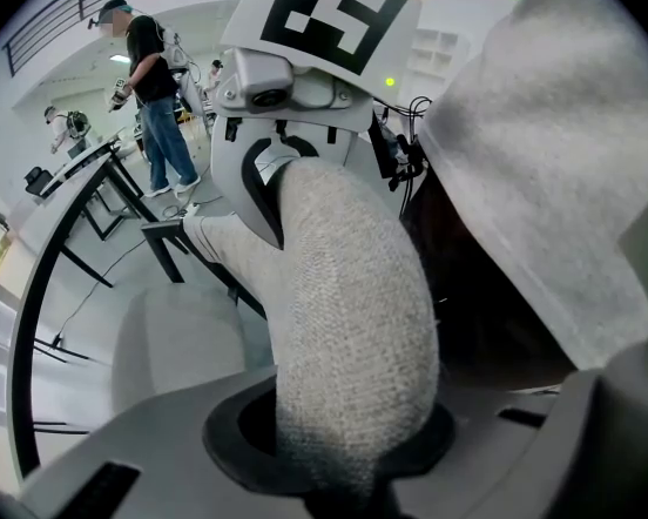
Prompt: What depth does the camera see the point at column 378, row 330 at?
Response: Approximately 131 millimeters.

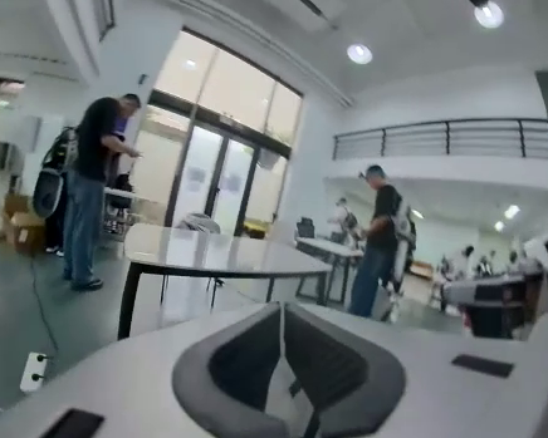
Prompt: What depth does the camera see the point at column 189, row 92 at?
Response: Approximately 3448 millimeters.

